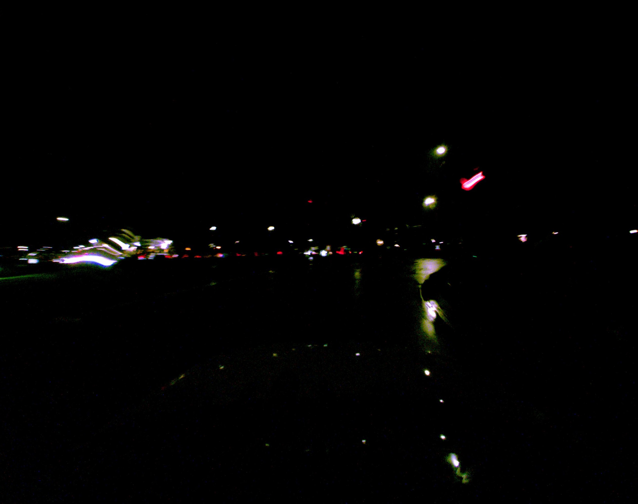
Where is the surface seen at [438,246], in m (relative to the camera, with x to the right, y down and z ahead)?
(21.83, -0.78, 45.46)

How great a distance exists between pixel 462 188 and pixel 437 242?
44.6 m

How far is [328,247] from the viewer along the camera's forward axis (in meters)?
45.7

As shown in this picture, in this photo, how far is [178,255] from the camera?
64234 mm

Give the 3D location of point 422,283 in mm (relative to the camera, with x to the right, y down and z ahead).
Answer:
(4164, 1350, 10016)

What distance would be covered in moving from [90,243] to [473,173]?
4921cm

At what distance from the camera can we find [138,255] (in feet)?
189

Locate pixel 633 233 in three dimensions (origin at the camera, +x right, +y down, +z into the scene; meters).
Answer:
(9.76, -0.54, 7.51)

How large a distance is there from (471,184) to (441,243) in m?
44.7

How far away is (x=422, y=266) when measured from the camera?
18115mm

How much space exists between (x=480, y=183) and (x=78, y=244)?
162 feet

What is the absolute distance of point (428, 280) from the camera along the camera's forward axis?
9.82m

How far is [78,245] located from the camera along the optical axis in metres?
35.2

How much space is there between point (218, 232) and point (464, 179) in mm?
26826

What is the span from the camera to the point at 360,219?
149 ft

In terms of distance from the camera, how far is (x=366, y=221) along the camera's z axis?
4543 centimetres

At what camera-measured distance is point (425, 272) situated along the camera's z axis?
47.4 feet
